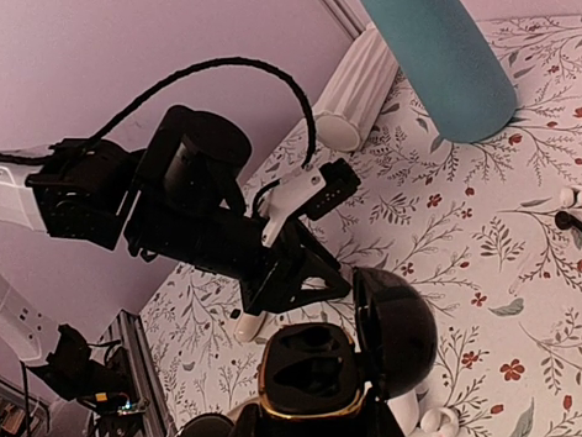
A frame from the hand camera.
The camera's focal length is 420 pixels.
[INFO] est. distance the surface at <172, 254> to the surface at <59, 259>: 19.2 inches.
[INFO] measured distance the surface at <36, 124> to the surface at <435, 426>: 27.8 inches.
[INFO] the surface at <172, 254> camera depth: 13.2 inches.
